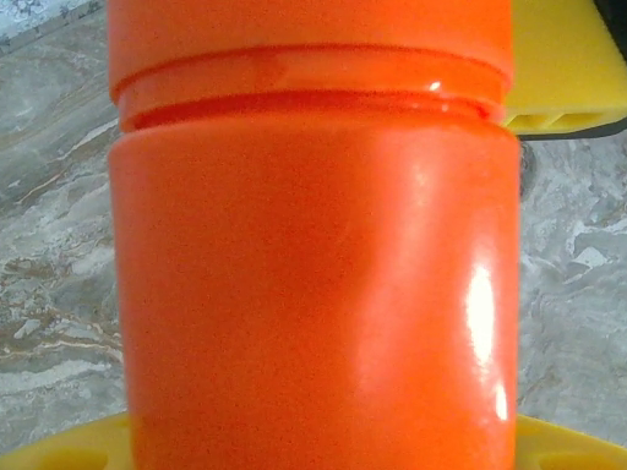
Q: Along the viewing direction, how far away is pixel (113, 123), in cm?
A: Roughly 40.2 cm.
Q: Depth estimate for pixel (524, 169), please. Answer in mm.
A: Pixel (524, 169) sits about 479 mm away.
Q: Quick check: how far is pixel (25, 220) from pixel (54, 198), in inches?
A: roughly 1.0 in
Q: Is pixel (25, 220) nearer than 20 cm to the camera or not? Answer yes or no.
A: No
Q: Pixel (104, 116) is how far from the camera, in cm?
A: Approximately 40.3 cm.
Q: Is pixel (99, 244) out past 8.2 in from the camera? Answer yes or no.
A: Yes
